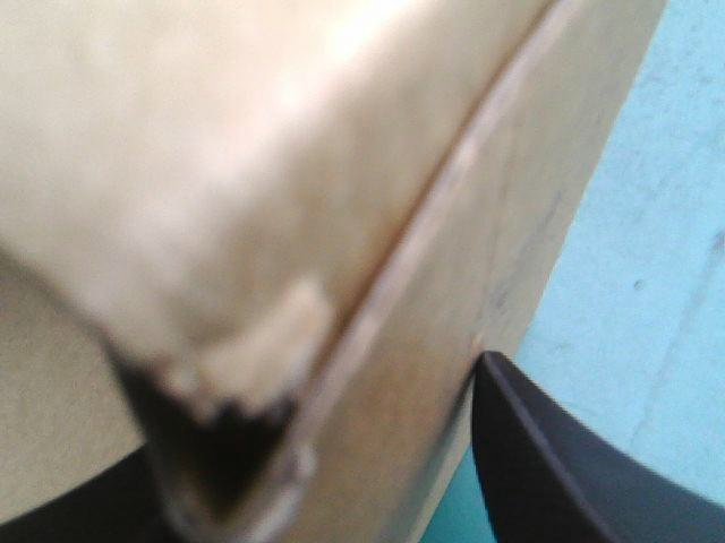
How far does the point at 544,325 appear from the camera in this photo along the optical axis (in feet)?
0.74

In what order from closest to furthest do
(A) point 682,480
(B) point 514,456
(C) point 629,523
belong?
1. (C) point 629,523
2. (B) point 514,456
3. (A) point 682,480

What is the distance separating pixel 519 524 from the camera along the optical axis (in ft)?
0.30

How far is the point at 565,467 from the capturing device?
0.08 m

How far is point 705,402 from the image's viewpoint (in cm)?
20.7

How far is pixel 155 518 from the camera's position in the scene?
64mm

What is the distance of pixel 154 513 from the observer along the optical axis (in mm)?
65

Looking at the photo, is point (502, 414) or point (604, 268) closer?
point (502, 414)

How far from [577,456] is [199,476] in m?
0.05

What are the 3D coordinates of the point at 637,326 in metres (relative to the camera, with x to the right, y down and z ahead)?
(0.108, 0.032, 0.220)

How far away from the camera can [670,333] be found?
0.22 metres

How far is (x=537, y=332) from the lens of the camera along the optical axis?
22.4cm

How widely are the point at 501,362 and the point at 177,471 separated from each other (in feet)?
0.21

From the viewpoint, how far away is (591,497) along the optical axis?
6.9 centimetres

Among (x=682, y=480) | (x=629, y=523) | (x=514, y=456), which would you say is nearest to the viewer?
(x=629, y=523)

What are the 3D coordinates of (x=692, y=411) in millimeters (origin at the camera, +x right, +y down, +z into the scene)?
(121, 61, 207)

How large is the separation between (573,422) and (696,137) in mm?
206

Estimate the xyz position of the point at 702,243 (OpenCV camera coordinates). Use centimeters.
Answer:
(13.8, -0.1, 22.9)

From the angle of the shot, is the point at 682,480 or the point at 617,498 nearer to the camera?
the point at 617,498

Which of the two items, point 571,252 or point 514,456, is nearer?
point 514,456

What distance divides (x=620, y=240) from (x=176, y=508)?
0.21 meters

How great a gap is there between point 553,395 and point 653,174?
10.5 centimetres

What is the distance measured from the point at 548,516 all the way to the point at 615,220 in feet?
0.61
